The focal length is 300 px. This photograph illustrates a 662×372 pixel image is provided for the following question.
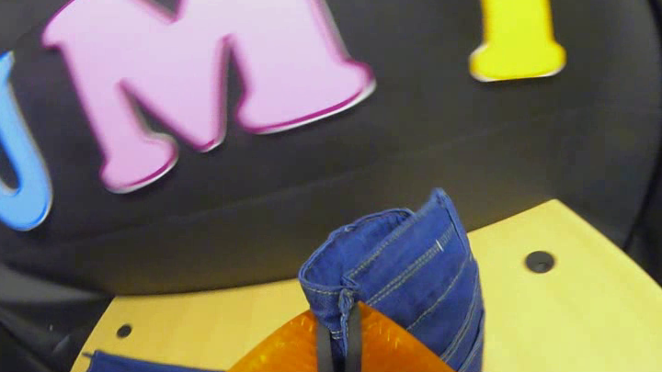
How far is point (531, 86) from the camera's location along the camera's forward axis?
33.6 centimetres

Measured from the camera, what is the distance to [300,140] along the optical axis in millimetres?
374

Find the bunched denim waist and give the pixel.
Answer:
(408, 274)

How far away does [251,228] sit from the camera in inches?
17.90

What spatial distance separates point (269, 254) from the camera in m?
0.488

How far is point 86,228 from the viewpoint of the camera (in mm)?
419

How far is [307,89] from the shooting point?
0.334 meters

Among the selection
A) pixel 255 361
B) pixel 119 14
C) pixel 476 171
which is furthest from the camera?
pixel 476 171

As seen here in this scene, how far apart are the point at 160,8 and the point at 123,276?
60.2 centimetres

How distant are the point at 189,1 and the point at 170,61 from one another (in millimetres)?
90

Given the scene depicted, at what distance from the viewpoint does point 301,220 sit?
45.0 centimetres

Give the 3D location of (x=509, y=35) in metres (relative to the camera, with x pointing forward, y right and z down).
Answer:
(0.294, 0.244, -0.230)

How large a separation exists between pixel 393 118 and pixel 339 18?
0.158 m

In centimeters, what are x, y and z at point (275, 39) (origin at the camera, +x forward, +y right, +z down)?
(29.8, -6.4, -19.2)

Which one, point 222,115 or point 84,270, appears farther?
point 84,270

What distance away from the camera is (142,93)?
0.311 metres

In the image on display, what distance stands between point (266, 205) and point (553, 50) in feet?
1.707

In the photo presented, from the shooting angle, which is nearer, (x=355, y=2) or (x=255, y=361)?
(x=255, y=361)
